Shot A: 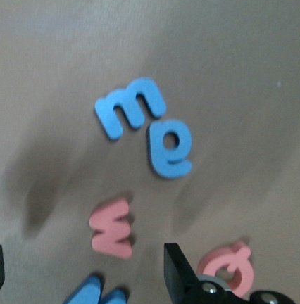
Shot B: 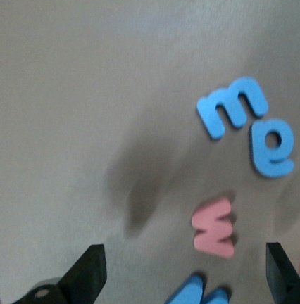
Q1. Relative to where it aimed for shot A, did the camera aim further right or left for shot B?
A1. left

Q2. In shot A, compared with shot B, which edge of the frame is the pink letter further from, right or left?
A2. right

